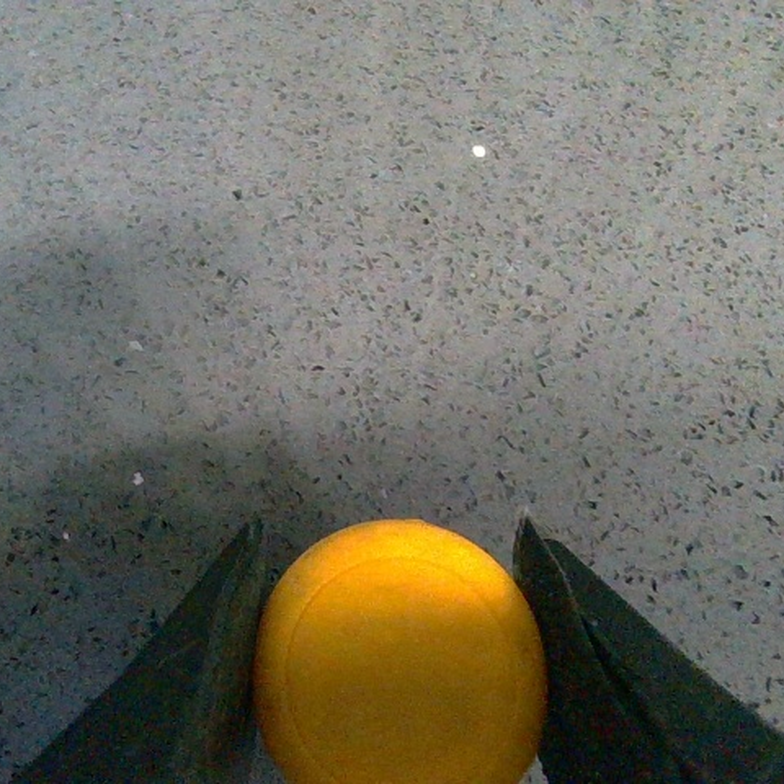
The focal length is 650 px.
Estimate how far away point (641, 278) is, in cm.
17.9
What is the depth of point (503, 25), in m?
0.229
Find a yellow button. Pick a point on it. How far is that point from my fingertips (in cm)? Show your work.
Where the fingertips would meet: pixel (383, 538), depth ≈ 10.2 cm
Yellow button: pixel (400, 657), depth ≈ 8.0 cm
Ahead = object depth - fingertip depth = 8.0 - 10.2 = -2.2 cm
Right of the fingertips ≈ 0.0 cm
Down from the fingertips ≈ 1.0 cm
Distance = √(ahead² + right² + down²) = √((-2.2)² + 0.0² + 1.0²) = 2.4 cm
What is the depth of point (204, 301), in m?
0.184
